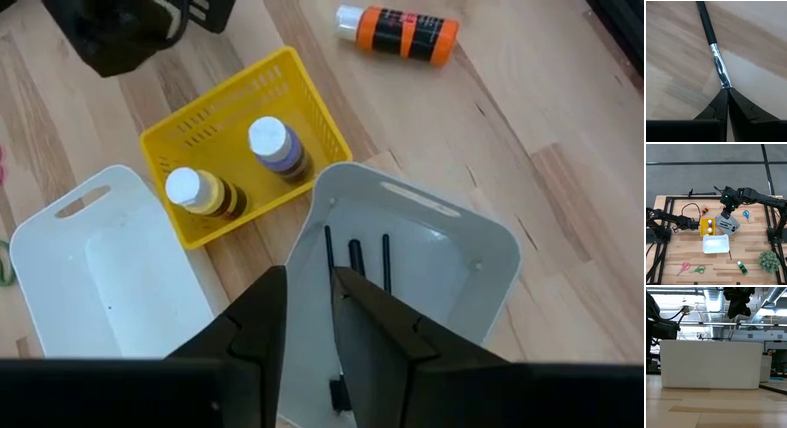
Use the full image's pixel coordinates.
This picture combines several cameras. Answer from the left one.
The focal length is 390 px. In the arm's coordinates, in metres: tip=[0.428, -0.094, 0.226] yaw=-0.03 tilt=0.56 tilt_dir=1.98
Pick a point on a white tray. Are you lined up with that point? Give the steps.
White tray: pixel (488, 268)
Where the gripper would land: (354, 276)
Gap right in the picture ~ 0.096 m
Gap up in the picture ~ 0.007 m
Picture right, in the arm's axes = (cos(yaw), sin(yaw)) = (cos(-0.03), sin(-0.03)) = (1.000, -0.030)
Picture up, in the arm's axes = (-sin(yaw), cos(yaw)) = (0.030, 1.000)
Move = gap right * picture right + gap up * picture up = 0.096 * (1.000, -0.030) + 0.007 * (0.030, 1.000) = (0.096, 0.004) m
Goal = tip + move = (0.428, -0.094) + (0.096, 0.004) = (0.524, -0.090) m
Distance to move = sqrt(0.096**2 + 0.004**2) = 0.096 m
Lined up (within 0.02 m)? 0.096 >= 0.02, so no
